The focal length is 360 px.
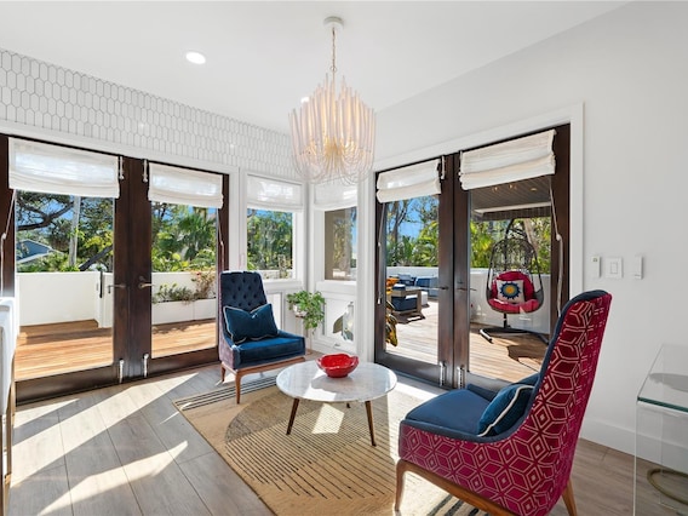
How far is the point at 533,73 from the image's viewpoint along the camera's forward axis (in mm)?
2779

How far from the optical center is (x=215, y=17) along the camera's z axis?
2.53 m

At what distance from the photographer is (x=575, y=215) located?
2.55m

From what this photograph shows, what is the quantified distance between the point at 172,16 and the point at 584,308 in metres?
3.02

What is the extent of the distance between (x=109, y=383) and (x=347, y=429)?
8.11 feet

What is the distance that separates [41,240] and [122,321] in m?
0.99

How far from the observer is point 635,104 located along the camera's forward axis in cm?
229

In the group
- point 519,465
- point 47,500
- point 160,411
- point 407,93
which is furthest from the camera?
point 407,93

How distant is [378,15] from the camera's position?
8.11 ft

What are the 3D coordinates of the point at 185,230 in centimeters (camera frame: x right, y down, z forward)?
(-176, -30, 409)

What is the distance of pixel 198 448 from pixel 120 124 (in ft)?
10.0

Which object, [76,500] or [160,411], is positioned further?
[160,411]

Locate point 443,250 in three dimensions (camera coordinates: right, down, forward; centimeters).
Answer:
(96, -7, 345)

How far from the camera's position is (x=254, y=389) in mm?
3393

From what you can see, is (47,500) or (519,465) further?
(47,500)

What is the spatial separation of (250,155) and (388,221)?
1918mm

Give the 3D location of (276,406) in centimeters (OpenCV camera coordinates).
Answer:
(-55, 123, 301)

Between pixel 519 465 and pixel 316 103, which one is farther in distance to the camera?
pixel 316 103

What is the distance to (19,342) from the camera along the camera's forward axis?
3204 mm

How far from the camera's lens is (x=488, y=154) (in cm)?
304

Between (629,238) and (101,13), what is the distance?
152 inches

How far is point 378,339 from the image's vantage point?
409 cm

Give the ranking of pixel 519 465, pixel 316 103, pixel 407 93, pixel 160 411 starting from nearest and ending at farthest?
pixel 519 465 → pixel 316 103 → pixel 160 411 → pixel 407 93
